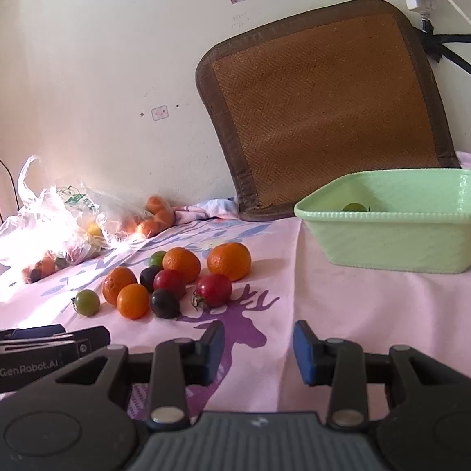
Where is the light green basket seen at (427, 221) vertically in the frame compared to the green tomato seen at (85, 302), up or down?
Up.
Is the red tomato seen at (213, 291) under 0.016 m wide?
No.
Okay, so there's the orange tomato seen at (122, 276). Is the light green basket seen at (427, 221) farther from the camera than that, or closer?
Closer.
